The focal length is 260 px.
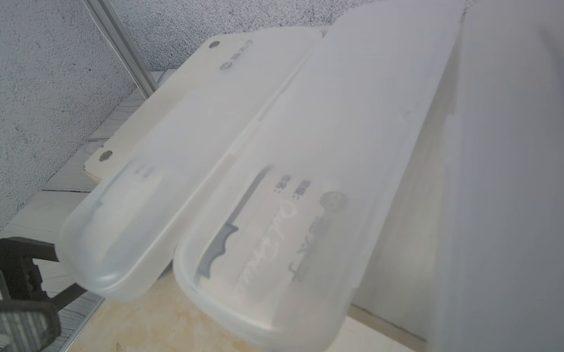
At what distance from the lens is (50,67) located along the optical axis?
1.451ft

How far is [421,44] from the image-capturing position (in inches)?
7.22

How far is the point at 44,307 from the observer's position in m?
0.095

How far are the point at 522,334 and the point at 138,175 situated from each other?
7.55 inches

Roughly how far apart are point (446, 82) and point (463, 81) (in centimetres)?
1.0

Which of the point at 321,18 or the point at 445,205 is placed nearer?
the point at 445,205

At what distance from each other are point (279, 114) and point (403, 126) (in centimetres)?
7.2

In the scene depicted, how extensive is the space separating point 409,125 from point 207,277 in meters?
0.120

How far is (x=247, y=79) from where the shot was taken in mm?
217

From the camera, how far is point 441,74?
0.161 meters

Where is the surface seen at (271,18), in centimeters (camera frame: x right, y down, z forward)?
(-1.9, -19.5, 37.7)

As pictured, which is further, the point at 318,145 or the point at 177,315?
the point at 177,315

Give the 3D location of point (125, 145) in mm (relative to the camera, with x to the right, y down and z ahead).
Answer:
(-133, -24, 207)

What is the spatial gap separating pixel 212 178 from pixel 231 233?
4.2 cm

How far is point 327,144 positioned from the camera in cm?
14.8

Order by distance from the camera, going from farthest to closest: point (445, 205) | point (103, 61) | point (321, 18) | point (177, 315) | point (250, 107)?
point (103, 61) > point (177, 315) > point (321, 18) > point (250, 107) > point (445, 205)

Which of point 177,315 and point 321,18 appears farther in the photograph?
point 177,315

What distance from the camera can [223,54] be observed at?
26.0cm

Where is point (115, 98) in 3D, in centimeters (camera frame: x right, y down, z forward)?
(-37.3, -16.0, 55.2)

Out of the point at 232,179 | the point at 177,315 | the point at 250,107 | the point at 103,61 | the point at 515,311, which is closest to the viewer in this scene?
the point at 515,311

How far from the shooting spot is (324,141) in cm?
15.0

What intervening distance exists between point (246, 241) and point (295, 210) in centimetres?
2.7

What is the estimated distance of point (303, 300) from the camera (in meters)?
0.098
